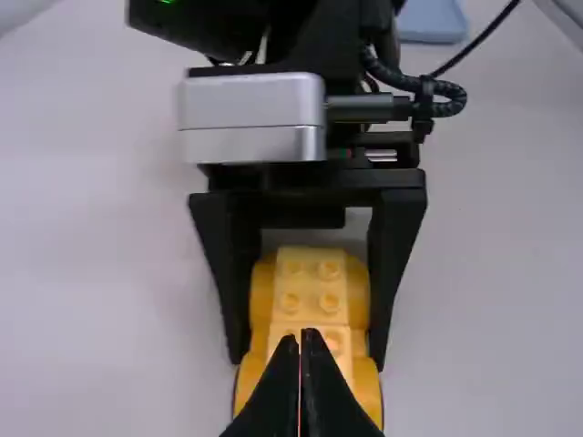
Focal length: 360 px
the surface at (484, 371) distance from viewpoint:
0.173 meters
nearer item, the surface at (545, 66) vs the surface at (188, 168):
the surface at (188, 168)
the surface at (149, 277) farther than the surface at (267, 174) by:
0.050 meters
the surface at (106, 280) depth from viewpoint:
0.202 meters
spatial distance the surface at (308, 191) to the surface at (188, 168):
0.143 meters
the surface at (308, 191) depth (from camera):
0.155 meters
